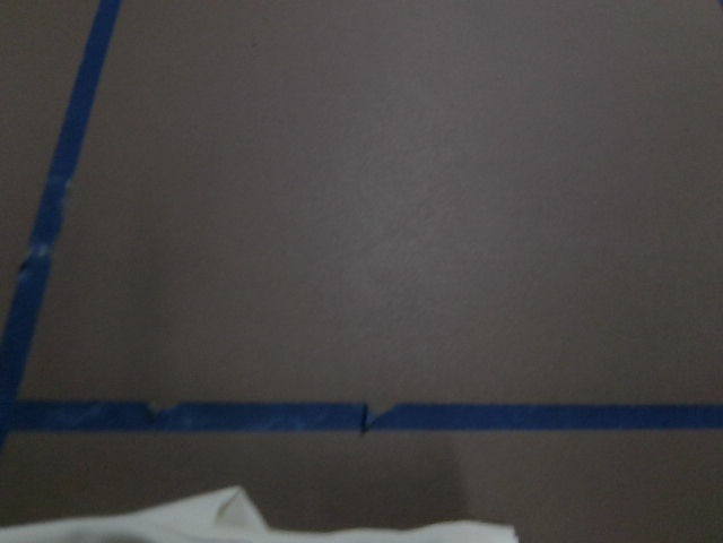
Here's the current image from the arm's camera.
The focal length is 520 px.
Question: Compute the norm of the vector from pixel column 133, row 214 to pixel column 102, row 189. [centimeters]
Answer: They're about 1.8 centimeters apart.

Question: How much depth separates pixel column 479, row 246 from pixel column 329, row 60 (centimeters)?
Answer: Just about 3.7 centimeters.

Question: Along the viewing direction, how far away is pixel column 133, row 214 (centimeters)?
Answer: Approximately 21.5 centimeters.

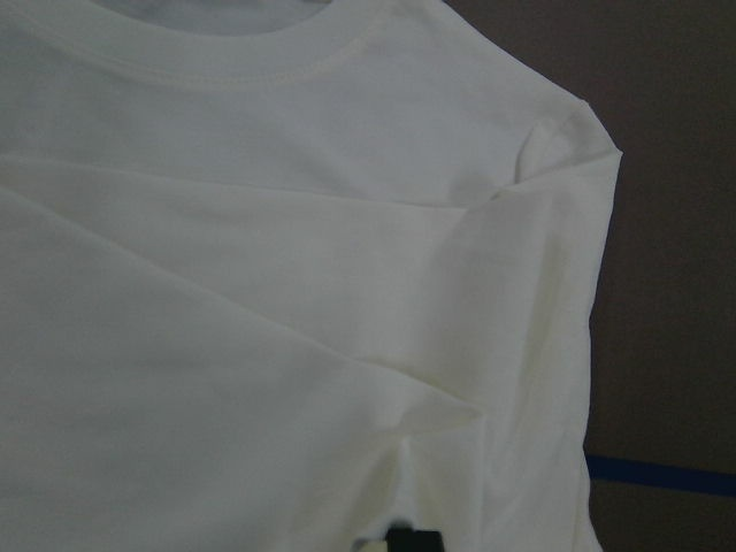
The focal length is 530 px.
Question: Compute the norm of the vector from pixel column 418, row 115 to pixel column 638, row 335. [centimeters]
Answer: They're about 14.9 centimeters apart.

Question: How much depth separates pixel column 228, row 48 from pixel column 692, row 376 (centimeters)?
Answer: Just about 3.5 centimeters.

Question: Along the viewing direction, how far away is pixel column 418, row 115 (centimeters)?
Answer: Approximately 24.9 centimeters.

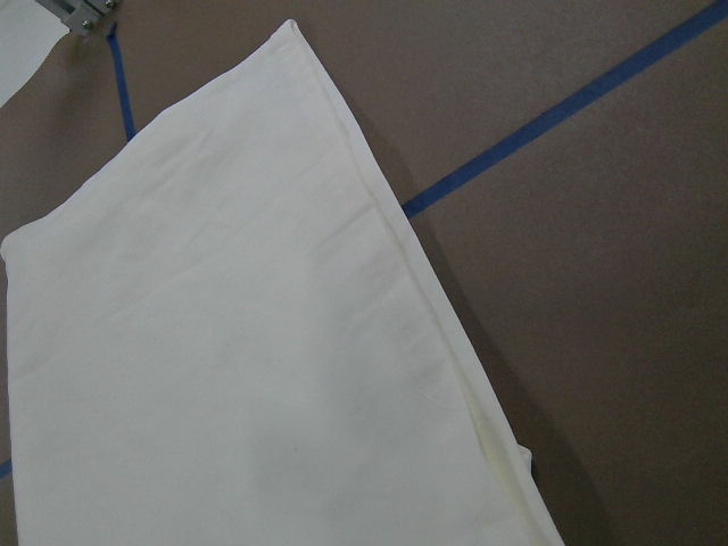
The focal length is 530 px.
Question: Compute the norm of the vector from pixel column 88, row 408 to pixel column 118, row 315. [centimeters]
Answer: They're about 6.6 centimeters apart.

Question: How much depth separates pixel column 689, row 76 from pixel column 263, row 234 (centimeters)?
Answer: Just about 9.7 centimeters.

Question: Along the viewing direction, how far away is pixel column 669, row 288 (centimeters)?
Answer: Approximately 21.5 centimeters.

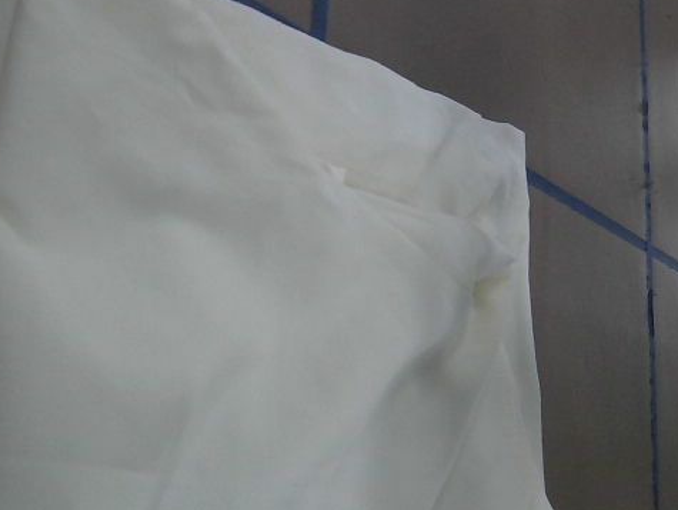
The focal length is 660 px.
Question: Compute the norm of the vector from pixel column 257, row 7 to pixel column 106, row 296. [centimeters]
Answer: They're about 14.3 centimeters apart.

Question: How much depth separates pixel column 106, row 296 from pixel column 257, row 7 (centimeters)?
Answer: Just about 7.8 centimeters.

Question: Along the viewing direction, how far away is pixel column 597, row 352 (centimeters)?
Answer: Approximately 47.8 centimeters.

